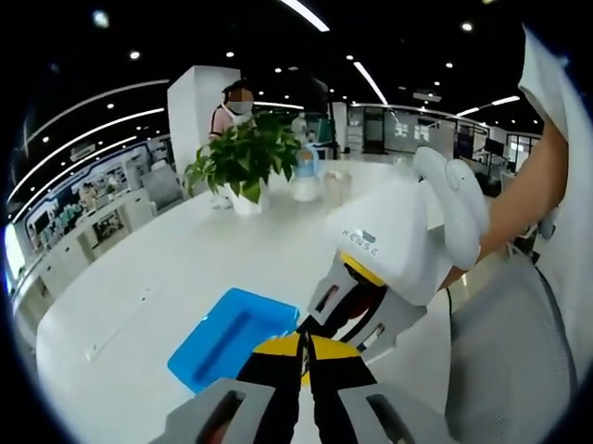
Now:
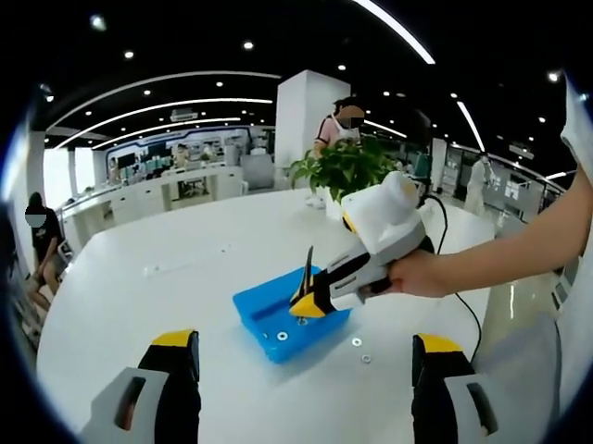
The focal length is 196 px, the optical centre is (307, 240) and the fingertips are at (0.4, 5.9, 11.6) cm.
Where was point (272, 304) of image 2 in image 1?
[213, 349]
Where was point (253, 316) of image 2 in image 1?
[196, 376]
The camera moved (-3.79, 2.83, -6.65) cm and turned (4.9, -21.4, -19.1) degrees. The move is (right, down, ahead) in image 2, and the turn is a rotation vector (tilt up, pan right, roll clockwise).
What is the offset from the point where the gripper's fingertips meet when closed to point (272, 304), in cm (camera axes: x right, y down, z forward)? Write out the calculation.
In image 1: (213, 349)
Lens distortion: too large to triangulate
Depth ≈ 33.6 cm
Right of the camera ≈ -6.3 cm
Down from the camera ≈ 11.7 cm
From the fingertips = (right, down, depth) − fingertips = (-6.3, 11.7, 33.6) − (0.4, 5.9, 11.6) = (-6.7, 5.8, 22.0) cm
Is that point where the fingertips would close? no
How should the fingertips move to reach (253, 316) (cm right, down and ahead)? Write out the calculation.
In image 1: (196, 376)
Lens distortion: too large to triangulate
Depth ≈ 31.0 cm
Right of the camera ≈ -9.3 cm
Down from the camera ≈ 13.2 cm
From the fingertips = (right, down, depth) − fingertips = (-9.3, 13.2, 31.0) − (0.4, 5.9, 11.6) = (-9.7, 7.3, 19.4) cm
Is that point where the fingertips would close? no
